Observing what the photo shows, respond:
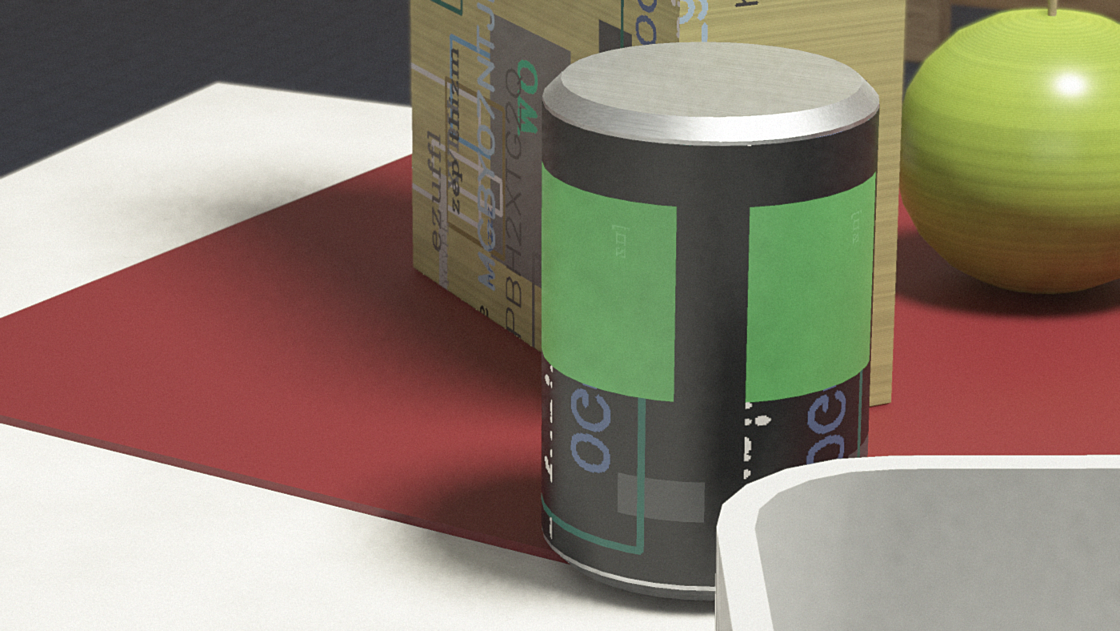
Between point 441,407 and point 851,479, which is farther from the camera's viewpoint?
point 441,407

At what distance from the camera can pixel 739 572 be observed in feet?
2.089

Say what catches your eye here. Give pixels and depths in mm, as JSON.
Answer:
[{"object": "can", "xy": [698, 295], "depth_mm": 728}]

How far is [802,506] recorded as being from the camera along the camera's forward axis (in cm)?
68.2

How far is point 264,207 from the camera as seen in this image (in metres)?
1.048

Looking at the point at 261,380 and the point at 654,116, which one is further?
the point at 261,380

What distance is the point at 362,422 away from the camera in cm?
86.2

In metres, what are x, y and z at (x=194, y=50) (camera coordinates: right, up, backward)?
(-0.465, 0.338, -4.361)

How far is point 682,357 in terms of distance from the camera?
0.733 m

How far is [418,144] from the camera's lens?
0.966 metres

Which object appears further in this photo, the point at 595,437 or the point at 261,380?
the point at 261,380

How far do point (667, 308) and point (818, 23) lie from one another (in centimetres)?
12.9

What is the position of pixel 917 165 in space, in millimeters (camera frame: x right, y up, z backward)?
(98, 41, -942)

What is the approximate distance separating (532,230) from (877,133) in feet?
0.579

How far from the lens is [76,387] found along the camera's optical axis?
88.5 centimetres

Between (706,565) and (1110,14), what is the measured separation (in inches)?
152.23

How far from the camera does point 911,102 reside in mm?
949

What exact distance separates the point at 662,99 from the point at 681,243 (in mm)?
32
